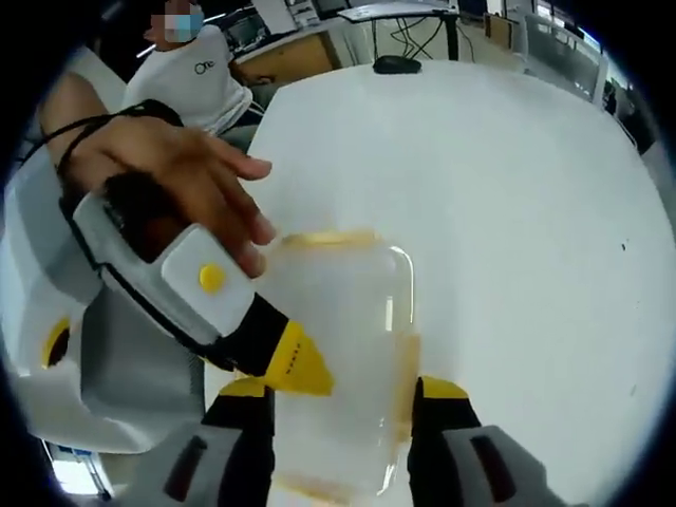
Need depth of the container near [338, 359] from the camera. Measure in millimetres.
186 mm
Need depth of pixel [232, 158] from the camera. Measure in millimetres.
100 mm
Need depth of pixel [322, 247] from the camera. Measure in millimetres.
224 mm
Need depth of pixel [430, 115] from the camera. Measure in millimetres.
246 mm
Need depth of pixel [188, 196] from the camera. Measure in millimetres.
62 mm
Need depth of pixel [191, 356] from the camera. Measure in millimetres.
238 mm
